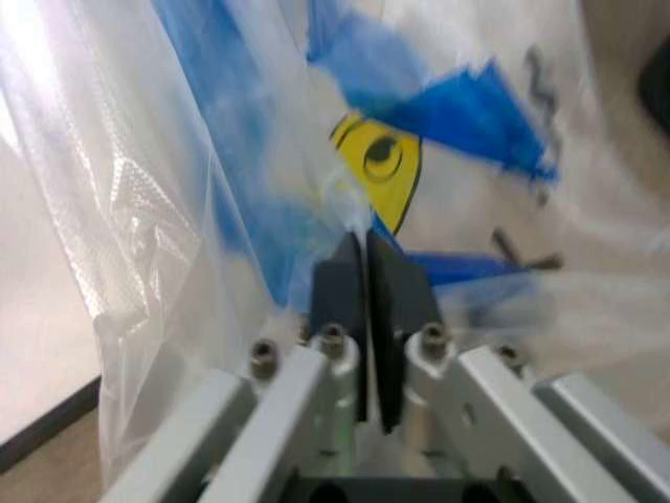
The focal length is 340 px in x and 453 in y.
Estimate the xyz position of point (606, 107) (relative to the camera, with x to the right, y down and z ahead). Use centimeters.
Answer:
(51.5, -20.6, 63.5)

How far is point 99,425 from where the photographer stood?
48.4 centimetres

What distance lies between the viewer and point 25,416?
426 millimetres

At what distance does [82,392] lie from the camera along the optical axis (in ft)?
1.505

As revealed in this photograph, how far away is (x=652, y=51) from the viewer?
26.12 inches

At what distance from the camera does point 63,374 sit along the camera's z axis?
0.414m

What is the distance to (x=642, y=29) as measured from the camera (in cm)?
69.5

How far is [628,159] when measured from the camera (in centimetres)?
60.4

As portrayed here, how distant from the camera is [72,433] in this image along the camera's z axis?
19.60 inches

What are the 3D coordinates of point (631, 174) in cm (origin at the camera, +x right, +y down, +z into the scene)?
(52.7, -10.4, 59.5)

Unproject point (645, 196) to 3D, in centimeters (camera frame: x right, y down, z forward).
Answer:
(53.9, -7.3, 58.3)

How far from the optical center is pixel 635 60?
67.4 centimetres
